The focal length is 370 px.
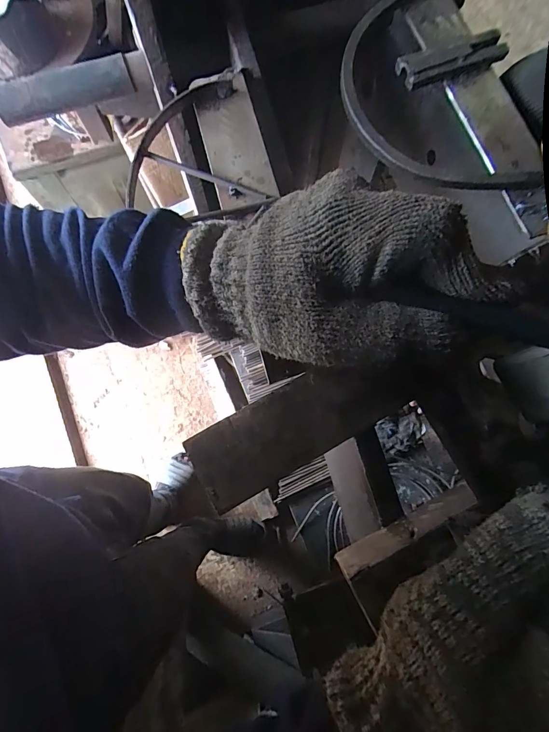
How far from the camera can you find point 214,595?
1100 mm

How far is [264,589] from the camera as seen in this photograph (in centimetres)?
109.3

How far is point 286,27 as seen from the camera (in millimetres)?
404

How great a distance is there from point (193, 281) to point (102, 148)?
85.4 cm

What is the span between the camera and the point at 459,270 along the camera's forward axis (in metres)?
0.150

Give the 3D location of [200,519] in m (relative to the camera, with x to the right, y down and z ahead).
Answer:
(-0.211, 0.440, 1.063)

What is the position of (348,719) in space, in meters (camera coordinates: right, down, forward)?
(0.033, 0.159, 0.167)

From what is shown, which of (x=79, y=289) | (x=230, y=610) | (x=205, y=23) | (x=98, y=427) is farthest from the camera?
(x=98, y=427)

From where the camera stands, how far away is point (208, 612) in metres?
1.082

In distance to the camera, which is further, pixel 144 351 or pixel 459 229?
pixel 144 351

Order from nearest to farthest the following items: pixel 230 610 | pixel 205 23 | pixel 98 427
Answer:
pixel 205 23 < pixel 230 610 < pixel 98 427

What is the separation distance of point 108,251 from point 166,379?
3.550ft

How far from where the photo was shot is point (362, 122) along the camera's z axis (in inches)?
12.74

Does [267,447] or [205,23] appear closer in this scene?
[267,447]

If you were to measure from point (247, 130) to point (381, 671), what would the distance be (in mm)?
378

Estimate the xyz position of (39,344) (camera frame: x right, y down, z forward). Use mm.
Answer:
(-158, -14, 250)

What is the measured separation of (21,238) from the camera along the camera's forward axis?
22.2 cm

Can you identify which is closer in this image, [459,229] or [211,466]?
[459,229]

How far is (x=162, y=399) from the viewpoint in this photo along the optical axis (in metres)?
1.234

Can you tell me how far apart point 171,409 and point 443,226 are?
1173mm

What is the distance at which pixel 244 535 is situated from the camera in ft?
3.593

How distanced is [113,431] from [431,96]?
1.187 metres
